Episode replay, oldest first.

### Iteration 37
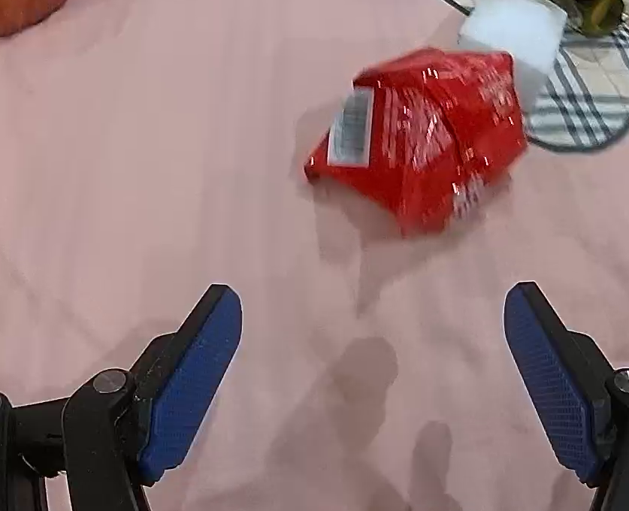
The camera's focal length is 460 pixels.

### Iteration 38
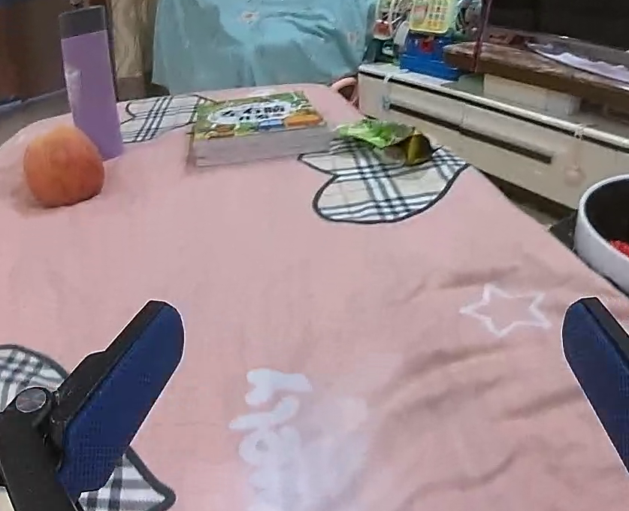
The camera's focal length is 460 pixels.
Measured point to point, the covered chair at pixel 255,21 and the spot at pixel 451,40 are 0.787 m apart.
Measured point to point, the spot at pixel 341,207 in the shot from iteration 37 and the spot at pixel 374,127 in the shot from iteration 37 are 0.035 m apart.
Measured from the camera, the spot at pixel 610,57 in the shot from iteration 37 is 0.234 m away.
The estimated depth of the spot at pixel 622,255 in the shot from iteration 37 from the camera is 0.171 m.
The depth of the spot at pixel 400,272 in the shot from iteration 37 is 0.164 m.
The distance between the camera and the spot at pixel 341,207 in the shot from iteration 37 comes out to 0.175 m.
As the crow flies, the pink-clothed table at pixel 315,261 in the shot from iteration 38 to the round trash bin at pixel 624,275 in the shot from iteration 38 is 0.222 m.
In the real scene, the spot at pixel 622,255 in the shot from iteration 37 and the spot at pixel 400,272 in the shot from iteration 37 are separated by 0.102 m, point to point.
